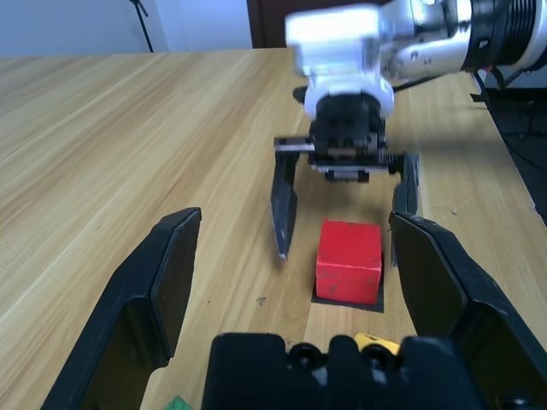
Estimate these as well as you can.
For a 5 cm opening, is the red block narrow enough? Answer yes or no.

yes

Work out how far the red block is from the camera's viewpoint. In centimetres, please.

around 20 cm

